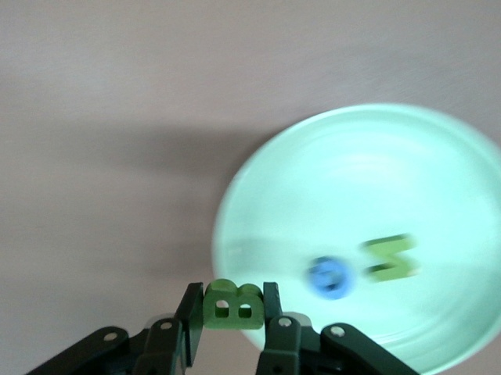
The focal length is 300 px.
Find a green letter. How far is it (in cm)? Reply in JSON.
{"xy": [391, 259], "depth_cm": 21.1}
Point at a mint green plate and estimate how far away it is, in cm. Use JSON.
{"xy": [369, 179], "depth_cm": 20.8}
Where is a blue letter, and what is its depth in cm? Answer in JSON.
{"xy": [329, 279], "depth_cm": 22.1}
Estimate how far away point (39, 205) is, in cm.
24.7
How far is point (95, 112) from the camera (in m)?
0.23
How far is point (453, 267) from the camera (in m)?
0.21
